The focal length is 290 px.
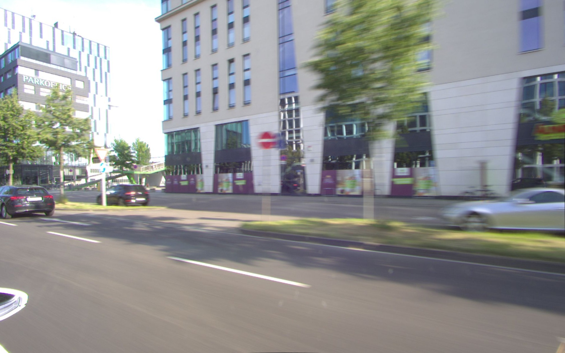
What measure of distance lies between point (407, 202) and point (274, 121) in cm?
1302

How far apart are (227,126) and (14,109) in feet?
56.0

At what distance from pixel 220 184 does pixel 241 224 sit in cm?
1941

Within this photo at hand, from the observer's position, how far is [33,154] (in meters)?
24.3

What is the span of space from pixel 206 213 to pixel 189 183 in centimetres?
1840

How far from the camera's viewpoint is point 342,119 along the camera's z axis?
8.66 meters

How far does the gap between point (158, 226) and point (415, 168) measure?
1655cm

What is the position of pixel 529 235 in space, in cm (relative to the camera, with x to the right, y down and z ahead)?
(696, 146, 814)

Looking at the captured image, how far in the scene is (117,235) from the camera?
836 cm

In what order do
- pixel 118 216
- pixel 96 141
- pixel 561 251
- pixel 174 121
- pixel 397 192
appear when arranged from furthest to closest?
pixel 174 121, pixel 397 192, pixel 96 141, pixel 118 216, pixel 561 251

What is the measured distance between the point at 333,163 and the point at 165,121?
2137 centimetres

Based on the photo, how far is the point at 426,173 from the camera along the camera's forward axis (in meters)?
19.3

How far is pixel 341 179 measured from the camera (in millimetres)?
22486

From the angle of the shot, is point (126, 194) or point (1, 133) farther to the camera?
point (1, 133)

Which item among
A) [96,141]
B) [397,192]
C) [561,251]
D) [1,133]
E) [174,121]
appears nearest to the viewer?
[561,251]

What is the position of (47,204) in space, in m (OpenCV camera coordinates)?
(-10.66, 0.96, 13.06)

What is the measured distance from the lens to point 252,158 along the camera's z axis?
1058 inches

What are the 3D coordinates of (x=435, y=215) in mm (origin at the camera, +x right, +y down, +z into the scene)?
(6792, 1421, 12823)

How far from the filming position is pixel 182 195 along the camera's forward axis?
29346 millimetres

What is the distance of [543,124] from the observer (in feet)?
52.9

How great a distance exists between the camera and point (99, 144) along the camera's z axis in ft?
55.5

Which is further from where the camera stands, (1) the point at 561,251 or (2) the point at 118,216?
(2) the point at 118,216
